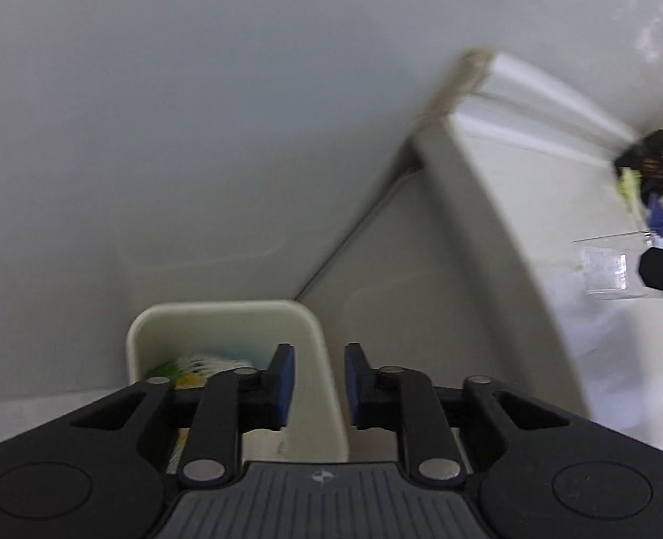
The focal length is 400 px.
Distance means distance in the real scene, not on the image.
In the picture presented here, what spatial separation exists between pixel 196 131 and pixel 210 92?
0.101 ft

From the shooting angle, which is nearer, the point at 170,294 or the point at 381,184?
the point at 381,184

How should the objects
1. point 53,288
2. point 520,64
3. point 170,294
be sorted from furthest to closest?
point 170,294, point 53,288, point 520,64

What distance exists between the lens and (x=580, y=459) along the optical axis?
5.5 centimetres

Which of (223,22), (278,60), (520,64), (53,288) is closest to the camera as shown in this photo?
(223,22)

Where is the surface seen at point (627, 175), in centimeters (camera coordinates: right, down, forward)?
(40.3, -12.4, 41.6)

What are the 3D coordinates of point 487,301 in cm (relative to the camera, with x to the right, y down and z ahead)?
(10.7, 2.3, 25.6)

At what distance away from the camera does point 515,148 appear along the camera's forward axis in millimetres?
290

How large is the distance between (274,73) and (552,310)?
0.210 m

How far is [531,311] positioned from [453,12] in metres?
0.184

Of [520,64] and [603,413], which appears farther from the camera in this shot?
[520,64]

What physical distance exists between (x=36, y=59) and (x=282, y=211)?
23.0 cm

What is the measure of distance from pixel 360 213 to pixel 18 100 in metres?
0.306

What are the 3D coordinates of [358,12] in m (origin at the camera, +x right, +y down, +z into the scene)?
(0.015, -0.132, 0.174)

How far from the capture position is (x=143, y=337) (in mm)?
378

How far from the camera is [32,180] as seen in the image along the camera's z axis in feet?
0.616

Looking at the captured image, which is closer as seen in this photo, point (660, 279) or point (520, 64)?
point (660, 279)

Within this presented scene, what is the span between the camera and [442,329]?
311mm

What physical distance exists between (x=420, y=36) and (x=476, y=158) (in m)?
0.091

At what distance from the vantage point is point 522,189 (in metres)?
0.262

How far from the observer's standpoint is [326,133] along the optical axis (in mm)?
257

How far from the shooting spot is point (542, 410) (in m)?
0.077

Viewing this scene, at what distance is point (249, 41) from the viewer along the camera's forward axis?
0.170 m
